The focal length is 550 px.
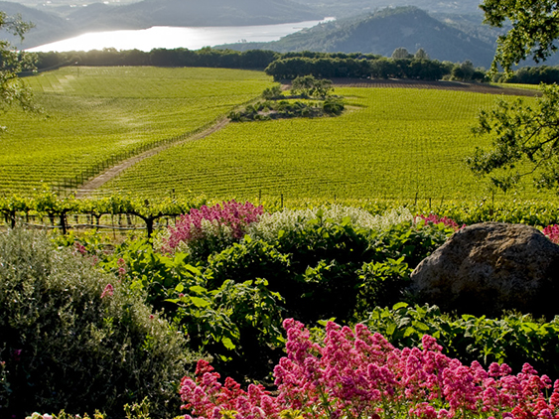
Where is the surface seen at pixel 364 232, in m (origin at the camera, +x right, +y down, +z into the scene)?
(1.79, 0.50, 11.45)

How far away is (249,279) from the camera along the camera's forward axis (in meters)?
10.1

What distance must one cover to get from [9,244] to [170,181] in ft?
149

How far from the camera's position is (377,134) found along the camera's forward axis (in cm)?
7775

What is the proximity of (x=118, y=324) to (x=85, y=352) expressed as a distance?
607mm

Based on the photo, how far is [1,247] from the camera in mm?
6638

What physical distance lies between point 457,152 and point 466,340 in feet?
195

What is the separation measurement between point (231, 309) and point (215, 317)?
350 millimetres

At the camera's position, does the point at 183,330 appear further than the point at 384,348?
Yes

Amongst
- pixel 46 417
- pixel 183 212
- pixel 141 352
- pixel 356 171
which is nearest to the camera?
pixel 46 417

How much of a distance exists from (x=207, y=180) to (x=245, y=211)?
3956cm

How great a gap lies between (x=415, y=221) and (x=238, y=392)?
10005 millimetres

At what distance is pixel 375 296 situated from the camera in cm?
985

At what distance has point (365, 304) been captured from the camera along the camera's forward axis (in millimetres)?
9656

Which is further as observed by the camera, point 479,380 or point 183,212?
point 183,212

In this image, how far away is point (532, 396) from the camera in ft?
12.3

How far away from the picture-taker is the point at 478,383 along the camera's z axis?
472 centimetres

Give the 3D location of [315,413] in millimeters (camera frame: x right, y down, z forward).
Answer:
(260, 1478, 3898)

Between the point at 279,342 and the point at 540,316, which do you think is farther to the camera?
the point at 540,316

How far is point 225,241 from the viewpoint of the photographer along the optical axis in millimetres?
11916

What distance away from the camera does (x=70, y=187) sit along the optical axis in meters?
50.1

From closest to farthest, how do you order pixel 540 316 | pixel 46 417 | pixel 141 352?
pixel 46 417, pixel 141 352, pixel 540 316

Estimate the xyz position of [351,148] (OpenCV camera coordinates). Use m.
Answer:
(9.03, -7.46, 68.63)
